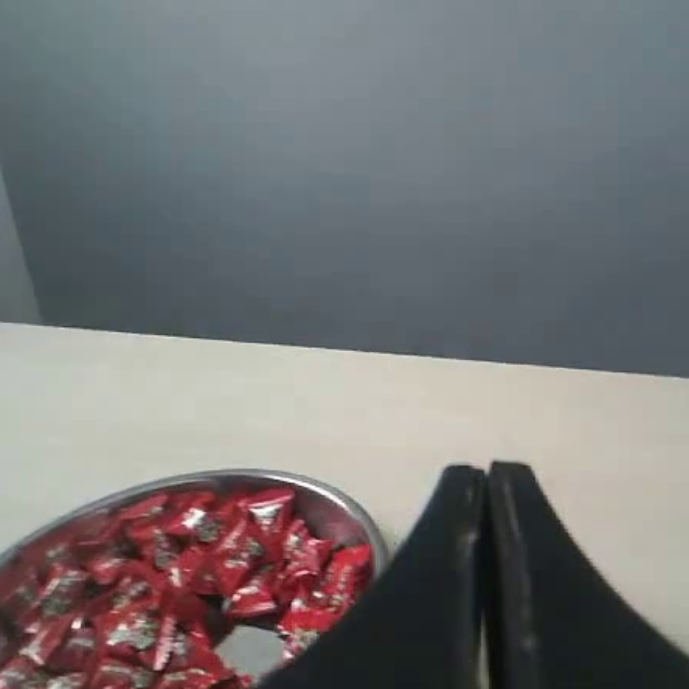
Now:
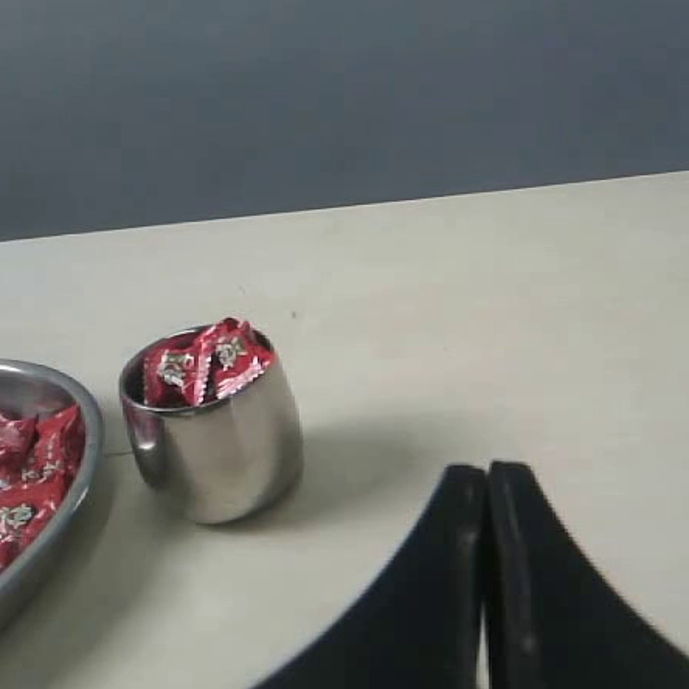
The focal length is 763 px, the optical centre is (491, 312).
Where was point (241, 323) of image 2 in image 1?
hidden
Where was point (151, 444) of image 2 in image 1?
hidden
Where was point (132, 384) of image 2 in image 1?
hidden
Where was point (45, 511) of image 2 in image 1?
hidden
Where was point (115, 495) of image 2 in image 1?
hidden
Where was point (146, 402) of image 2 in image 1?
hidden
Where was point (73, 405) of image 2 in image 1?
[365, 543]
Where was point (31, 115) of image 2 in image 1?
[346, 235]
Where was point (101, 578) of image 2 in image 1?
out of view
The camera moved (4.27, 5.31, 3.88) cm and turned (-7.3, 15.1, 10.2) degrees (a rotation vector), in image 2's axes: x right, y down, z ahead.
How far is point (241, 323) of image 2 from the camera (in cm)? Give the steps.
In image 1: hidden, so can't triangulate
Estimated depth ≈ 35.9 cm
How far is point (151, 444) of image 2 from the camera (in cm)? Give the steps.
In image 1: hidden, so can't triangulate
Estimated depth ≈ 33.0 cm
